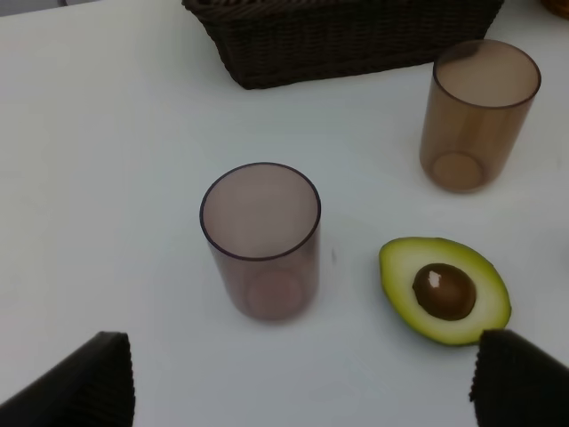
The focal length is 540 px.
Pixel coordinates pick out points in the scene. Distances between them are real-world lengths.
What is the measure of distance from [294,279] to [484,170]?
7.01 inches

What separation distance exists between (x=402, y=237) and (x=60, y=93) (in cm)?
35.6

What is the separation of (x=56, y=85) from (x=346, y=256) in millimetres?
341

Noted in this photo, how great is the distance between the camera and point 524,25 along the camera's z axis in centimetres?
55.4

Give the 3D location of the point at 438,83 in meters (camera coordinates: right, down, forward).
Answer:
(0.105, -0.087, 0.370)

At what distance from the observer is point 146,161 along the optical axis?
18.79 inches

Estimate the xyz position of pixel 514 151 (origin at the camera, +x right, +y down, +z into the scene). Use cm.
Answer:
(19.4, -5.0, 46.0)

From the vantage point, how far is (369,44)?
19.38 inches

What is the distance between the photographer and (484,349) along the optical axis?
111 millimetres

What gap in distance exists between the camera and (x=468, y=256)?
1.182 feet

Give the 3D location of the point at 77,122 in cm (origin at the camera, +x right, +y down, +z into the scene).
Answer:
(-19.3, -8.3, 51.0)

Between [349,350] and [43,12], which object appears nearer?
[349,350]

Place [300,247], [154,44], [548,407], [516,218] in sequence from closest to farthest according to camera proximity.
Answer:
[548,407]
[300,247]
[516,218]
[154,44]

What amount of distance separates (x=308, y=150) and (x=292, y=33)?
3.94 inches

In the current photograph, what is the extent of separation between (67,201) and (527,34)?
0.466m

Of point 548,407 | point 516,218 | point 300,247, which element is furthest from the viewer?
point 516,218

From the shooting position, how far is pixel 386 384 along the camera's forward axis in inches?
13.94

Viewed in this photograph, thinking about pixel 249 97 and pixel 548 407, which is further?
pixel 249 97

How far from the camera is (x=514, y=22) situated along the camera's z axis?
556mm

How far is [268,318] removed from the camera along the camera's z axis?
0.374 m

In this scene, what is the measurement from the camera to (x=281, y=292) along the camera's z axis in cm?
34.0

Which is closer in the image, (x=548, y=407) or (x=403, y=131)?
(x=548, y=407)

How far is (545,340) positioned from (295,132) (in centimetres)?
25.8
